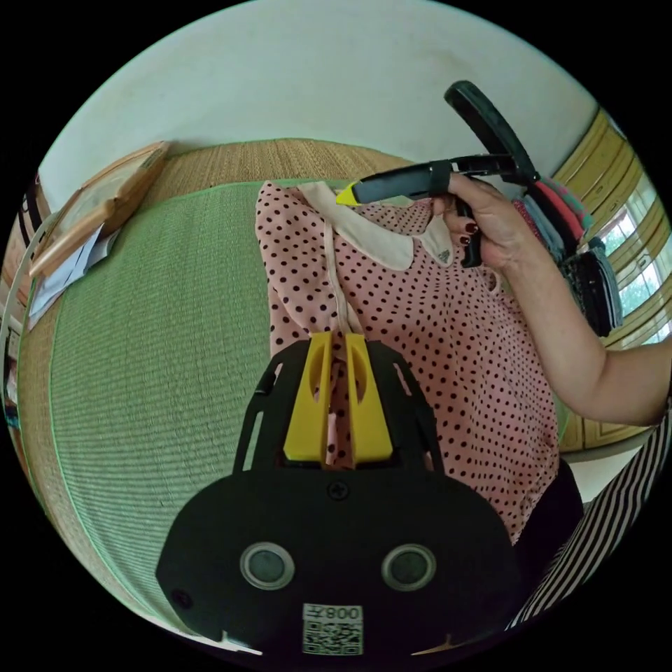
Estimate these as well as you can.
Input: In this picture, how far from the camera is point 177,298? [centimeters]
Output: 20.4 cm.
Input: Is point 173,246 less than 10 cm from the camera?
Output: Nope.
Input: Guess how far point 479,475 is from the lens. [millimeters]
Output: 213 mm.
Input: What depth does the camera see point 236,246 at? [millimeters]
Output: 252 mm.
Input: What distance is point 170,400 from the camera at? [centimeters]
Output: 16.6 cm.
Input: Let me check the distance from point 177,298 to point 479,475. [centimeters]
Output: 50.5 cm.
